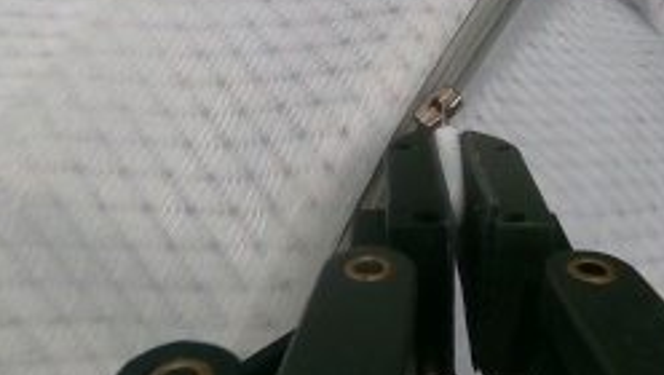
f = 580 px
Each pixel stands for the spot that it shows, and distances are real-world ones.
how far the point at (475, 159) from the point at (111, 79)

Best guess: 10.3 cm.

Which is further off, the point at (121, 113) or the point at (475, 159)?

It would be the point at (121, 113).

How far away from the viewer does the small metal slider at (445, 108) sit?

Maybe 14.3 cm.

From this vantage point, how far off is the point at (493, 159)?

Its depth is about 9.9 cm.

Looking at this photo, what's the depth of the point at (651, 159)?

The point at (651, 159) sits about 18.0 cm away.

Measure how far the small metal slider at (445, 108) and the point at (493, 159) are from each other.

Roughly 4.6 cm in a straight line.

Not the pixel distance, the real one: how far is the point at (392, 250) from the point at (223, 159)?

I get 8.0 cm.

